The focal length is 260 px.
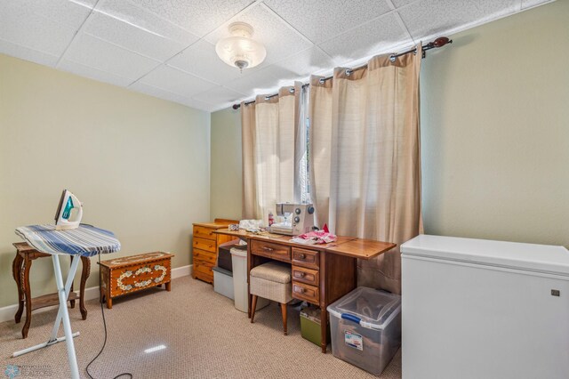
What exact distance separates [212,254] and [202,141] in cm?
175

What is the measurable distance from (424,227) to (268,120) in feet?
6.90

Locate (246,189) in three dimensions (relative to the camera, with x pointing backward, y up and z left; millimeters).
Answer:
(-3447, -6, 501)

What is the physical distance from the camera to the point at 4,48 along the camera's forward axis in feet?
7.62

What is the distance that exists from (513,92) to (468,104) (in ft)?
0.85

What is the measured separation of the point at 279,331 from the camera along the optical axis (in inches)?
90.4

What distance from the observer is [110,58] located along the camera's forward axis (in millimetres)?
2475

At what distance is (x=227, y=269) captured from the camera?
310 cm

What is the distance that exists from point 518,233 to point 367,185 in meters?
1.08

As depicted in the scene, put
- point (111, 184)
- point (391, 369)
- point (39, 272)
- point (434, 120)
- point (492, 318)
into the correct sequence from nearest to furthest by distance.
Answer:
point (492, 318)
point (391, 369)
point (434, 120)
point (39, 272)
point (111, 184)

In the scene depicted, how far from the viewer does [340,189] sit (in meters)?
2.53

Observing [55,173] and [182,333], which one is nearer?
[182,333]

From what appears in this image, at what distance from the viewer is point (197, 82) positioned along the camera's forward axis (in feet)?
9.84

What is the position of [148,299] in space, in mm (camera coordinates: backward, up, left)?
(-2938, -1240, 1541)

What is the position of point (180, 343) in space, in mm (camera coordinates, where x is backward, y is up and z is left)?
(-2084, -1236, 830)

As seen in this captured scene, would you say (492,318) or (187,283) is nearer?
(492,318)

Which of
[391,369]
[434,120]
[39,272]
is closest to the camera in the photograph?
[391,369]

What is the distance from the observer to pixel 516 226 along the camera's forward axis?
5.92ft

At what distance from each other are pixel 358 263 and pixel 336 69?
72.6 inches

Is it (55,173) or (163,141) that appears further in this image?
(163,141)

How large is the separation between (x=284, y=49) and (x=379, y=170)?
1347 mm

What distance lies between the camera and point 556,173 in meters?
1.69

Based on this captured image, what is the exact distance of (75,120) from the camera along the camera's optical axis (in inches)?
113
